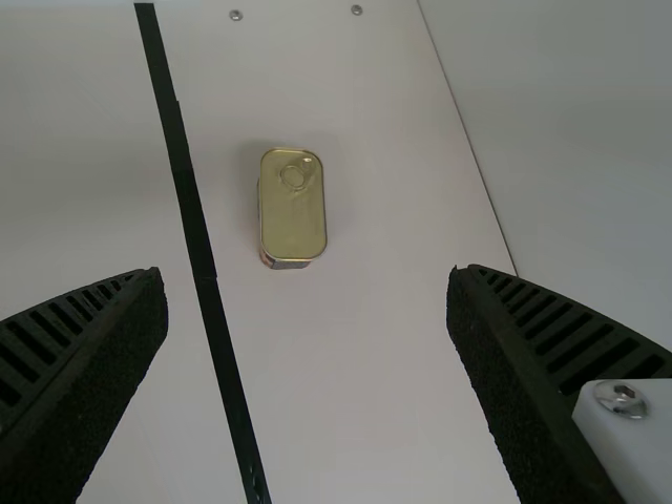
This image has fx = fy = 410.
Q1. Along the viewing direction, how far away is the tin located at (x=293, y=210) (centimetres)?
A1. Roughly 35 centimetres from the viewpoint.

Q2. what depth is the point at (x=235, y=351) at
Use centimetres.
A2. 35 centimetres from the camera.

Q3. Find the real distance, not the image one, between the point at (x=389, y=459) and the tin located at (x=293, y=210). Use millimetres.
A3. Estimated: 233 millimetres.

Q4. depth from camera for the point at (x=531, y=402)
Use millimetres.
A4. It's roughly 67 millimetres from the lens.

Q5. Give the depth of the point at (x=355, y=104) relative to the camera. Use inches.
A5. Looks like 18 inches.

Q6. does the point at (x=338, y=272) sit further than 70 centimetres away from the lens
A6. no

